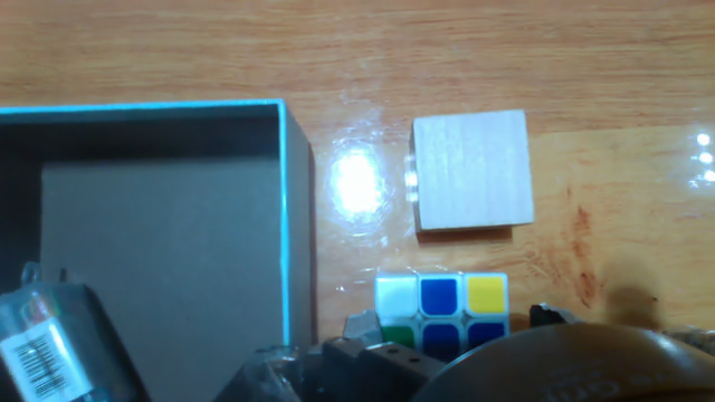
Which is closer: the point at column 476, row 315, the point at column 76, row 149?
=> the point at column 476, row 315
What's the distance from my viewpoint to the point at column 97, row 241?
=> 26.8 cm
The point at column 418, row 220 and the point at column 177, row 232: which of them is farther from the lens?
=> the point at column 177, row 232
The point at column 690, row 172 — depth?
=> 26.6 cm
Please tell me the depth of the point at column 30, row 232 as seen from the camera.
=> 26.1 cm
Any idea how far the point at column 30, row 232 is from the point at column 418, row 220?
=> 19.9 cm
